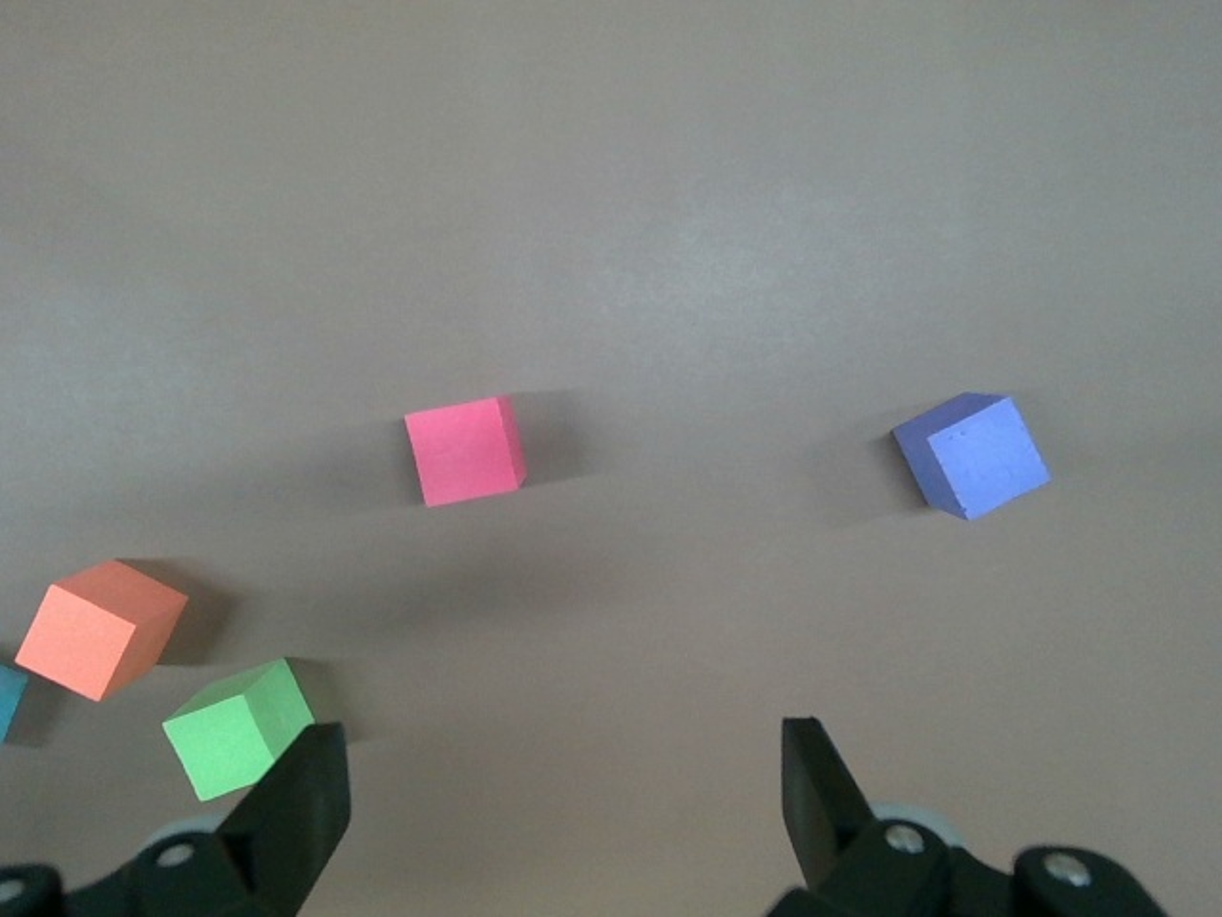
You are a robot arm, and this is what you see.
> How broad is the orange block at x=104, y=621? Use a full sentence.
Measured across, the orange block at x=104, y=621 comes to 8.1 cm.
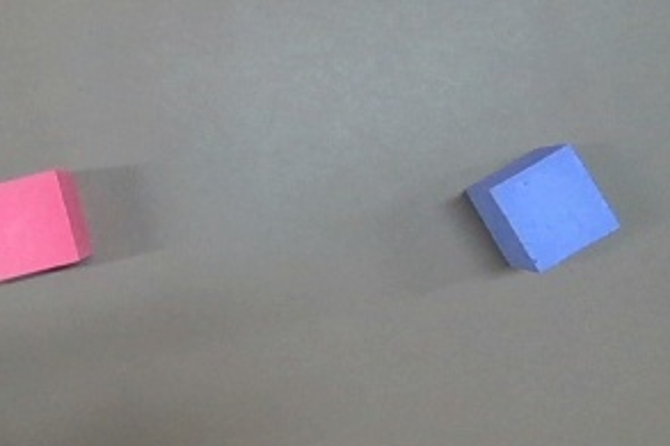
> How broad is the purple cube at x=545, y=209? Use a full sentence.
Measured across, the purple cube at x=545, y=209 comes to 6.9 cm.
